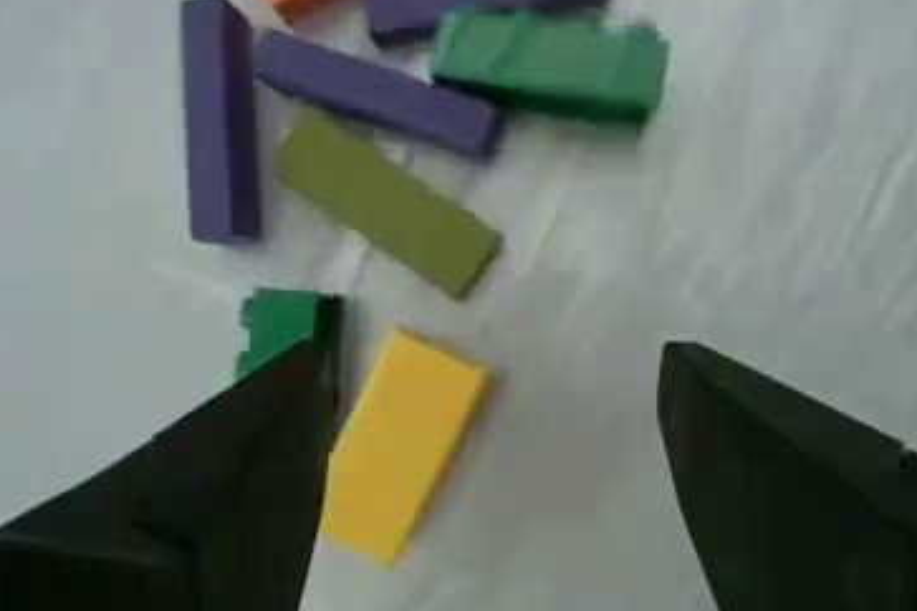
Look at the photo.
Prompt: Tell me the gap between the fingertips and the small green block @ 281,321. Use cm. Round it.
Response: 13 centimetres

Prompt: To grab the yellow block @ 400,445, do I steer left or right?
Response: left

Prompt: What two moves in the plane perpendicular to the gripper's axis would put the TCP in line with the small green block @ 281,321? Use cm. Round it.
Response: left by 4 centimetres, then down by 4 centimetres

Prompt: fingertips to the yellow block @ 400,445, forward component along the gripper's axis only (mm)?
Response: 97 millimetres

